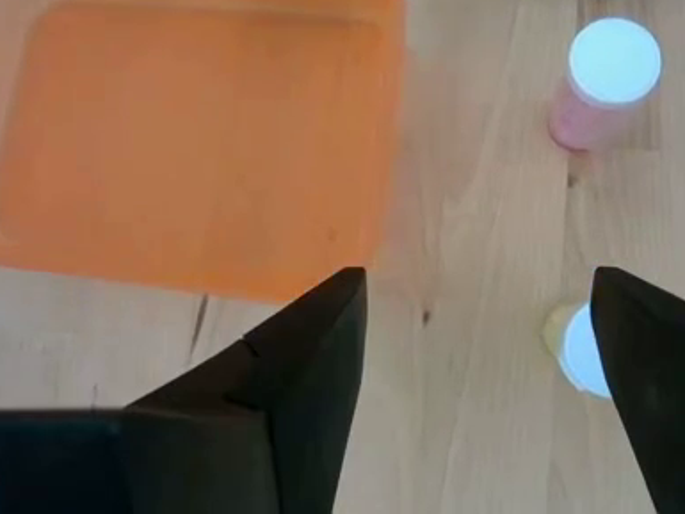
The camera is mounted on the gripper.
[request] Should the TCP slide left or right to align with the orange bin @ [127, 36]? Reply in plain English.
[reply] To grasp the orange bin @ [127, 36], the jaws have to slide left.
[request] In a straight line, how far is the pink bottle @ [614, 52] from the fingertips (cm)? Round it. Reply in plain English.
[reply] From the end effector fingertips to the pink bottle @ [614, 52] it is 10 cm.
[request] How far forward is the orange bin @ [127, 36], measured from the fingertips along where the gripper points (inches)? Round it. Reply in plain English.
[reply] The forward offset of the orange bin @ [127, 36] from the gripper's fingertips along the tool axis is 6 in.
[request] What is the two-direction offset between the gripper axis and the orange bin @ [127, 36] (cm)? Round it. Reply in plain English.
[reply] To line the gripper up with the orange bin @ [127, 36] in its own frame, it should move 14 cm left and 4 cm up.
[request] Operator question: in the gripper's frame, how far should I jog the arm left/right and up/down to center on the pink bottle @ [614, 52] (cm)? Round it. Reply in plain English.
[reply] In gripper coordinates, pointing the fingers straight at the pink bottle @ [614, 52] calls for a shift of 5 cm right and 4 cm up.
